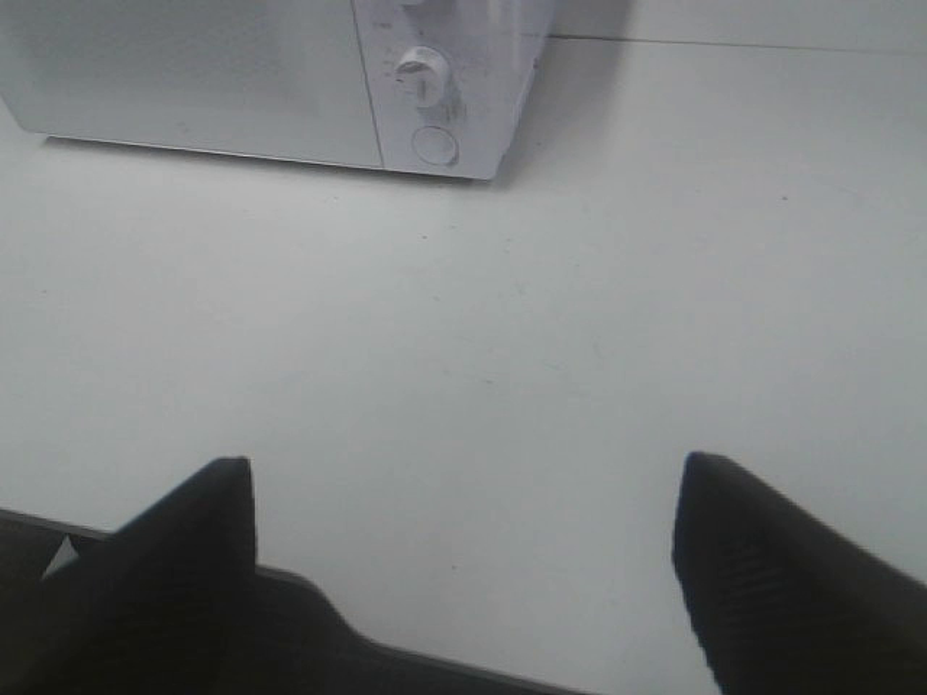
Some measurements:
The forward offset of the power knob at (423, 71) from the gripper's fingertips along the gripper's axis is 41 cm.
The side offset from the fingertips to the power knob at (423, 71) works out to 2 cm left.
